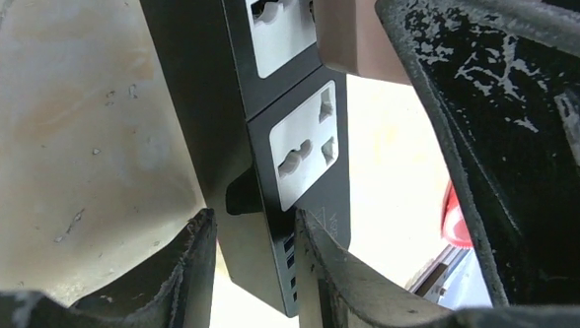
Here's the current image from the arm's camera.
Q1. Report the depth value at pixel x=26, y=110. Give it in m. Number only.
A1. 0.093

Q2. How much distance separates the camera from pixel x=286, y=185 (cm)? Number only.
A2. 13.6

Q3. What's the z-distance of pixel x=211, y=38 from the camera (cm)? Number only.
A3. 10.2

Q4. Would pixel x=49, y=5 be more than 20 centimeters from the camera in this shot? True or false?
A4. false

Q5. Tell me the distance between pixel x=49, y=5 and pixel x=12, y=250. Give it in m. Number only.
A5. 0.061

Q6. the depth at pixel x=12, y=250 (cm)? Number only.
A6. 10.1

